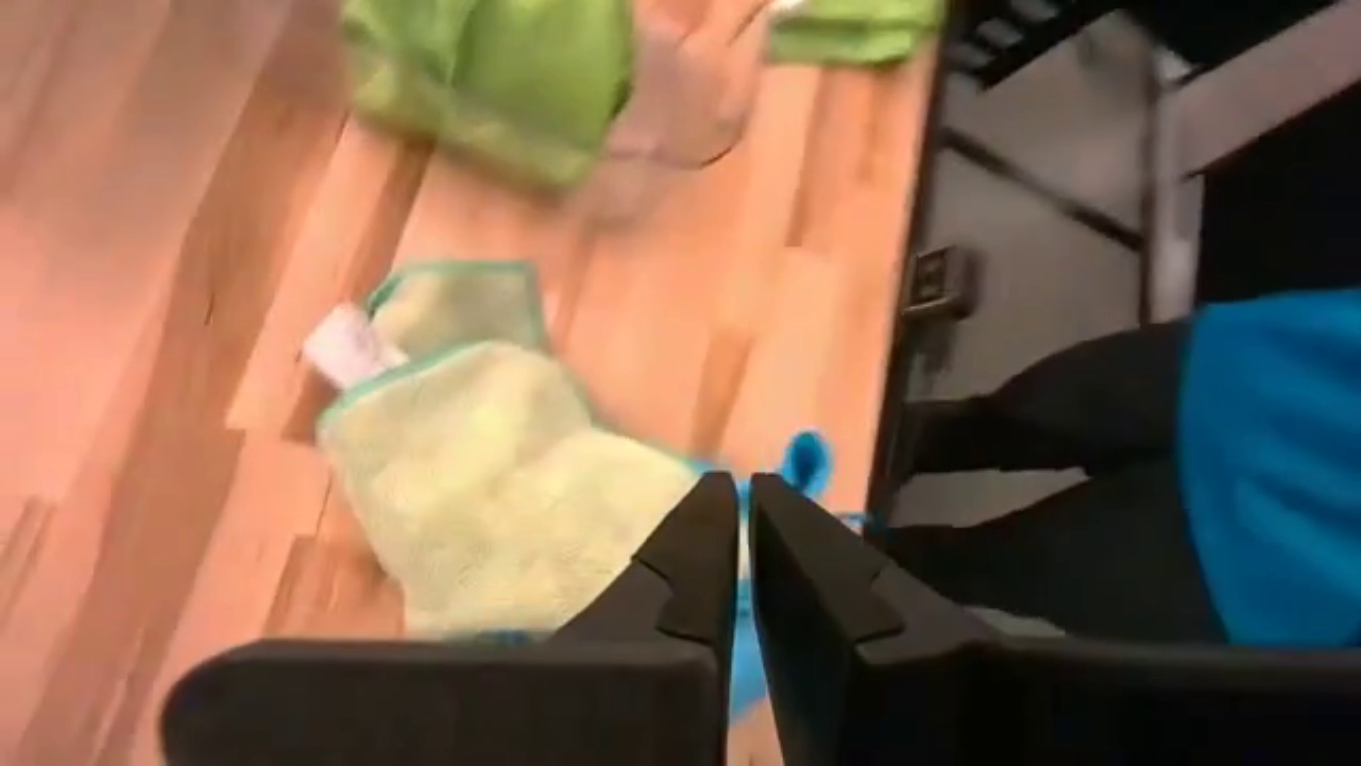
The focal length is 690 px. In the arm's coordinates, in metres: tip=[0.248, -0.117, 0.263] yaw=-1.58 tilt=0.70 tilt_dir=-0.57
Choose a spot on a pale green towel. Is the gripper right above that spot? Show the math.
Pale green towel: pixel (479, 479)
Spot straight below the gripper: (511, 534)
Offset right in the picture ~ -0.013 m
Offset up in the picture ~ 0.024 m
Picture right, in the arm's axes = (cos(yaw), sin(yaw)) = (cos(-1.58), sin(-1.58)) = (-0.009, -1.000)
Picture up, in the arm's axes = (-sin(yaw), cos(yaw)) = (1.000, -0.009)
Move = offset right * picture right + offset up * picture up = -0.013 * (-0.009, -1.000) + 0.024 * (1.000, -0.009) = (0.024, 0.013) m
Target = tip + move = (0.248, -0.117) + (0.024, 0.013) = (0.272, -0.104) m
Length of the move = sqrt(0.024**2 + 0.013**2) = 0.027 m
Lined up (within 0.02 m)? 0.027 >= 0.02, so no
